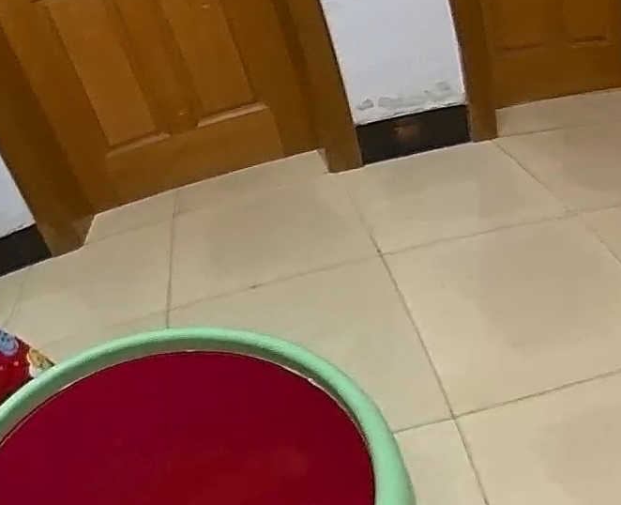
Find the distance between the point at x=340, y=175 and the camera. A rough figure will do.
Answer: ~1.7 meters
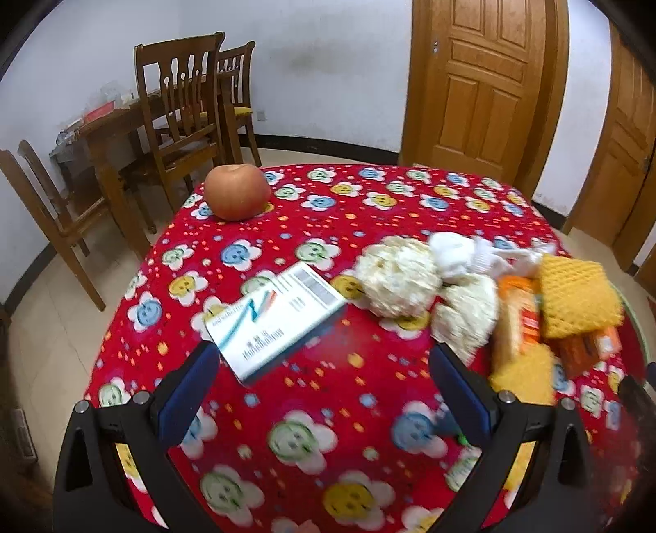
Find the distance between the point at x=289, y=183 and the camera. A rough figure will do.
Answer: ~0.3 meters
